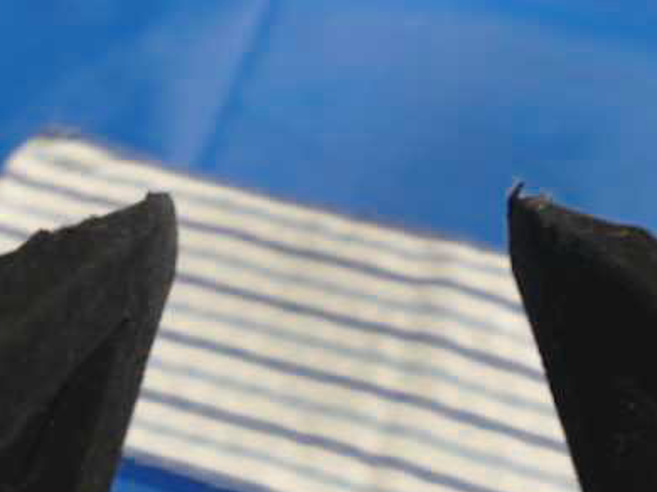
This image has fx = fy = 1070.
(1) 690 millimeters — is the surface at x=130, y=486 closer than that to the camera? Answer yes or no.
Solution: yes
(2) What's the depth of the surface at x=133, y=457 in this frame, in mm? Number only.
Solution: 387
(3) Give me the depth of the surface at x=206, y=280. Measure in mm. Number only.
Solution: 438
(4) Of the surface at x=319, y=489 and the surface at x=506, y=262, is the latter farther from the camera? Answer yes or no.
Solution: yes
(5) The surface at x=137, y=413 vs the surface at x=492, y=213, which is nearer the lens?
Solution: surface at x=137, y=413
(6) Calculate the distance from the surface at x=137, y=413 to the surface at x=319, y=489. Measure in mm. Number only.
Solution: 73
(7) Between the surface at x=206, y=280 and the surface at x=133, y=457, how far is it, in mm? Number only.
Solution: 83
